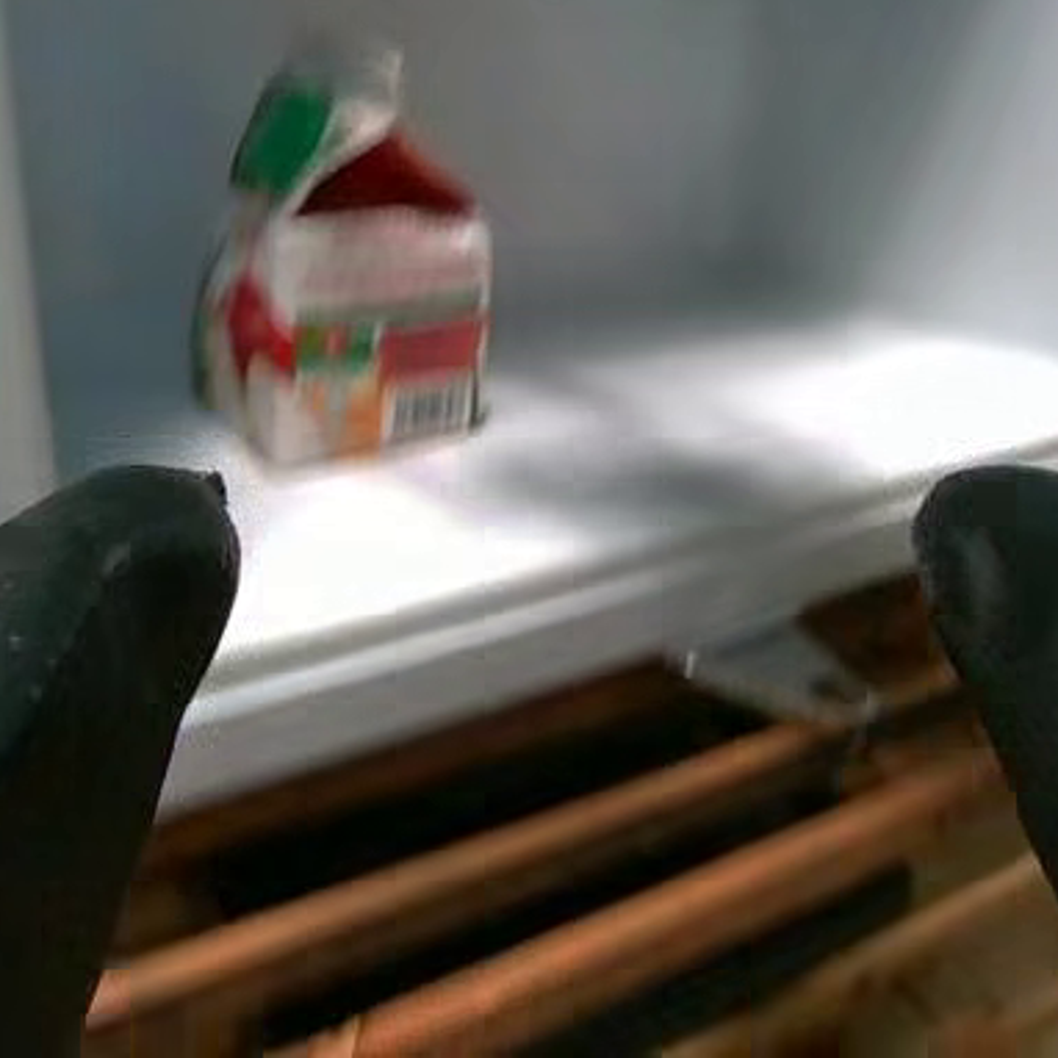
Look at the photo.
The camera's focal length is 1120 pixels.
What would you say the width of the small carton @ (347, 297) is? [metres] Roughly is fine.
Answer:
Around 0.08 m, I'd say.
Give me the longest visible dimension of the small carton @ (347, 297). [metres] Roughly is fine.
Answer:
Roughly 0.12 m at its longest.
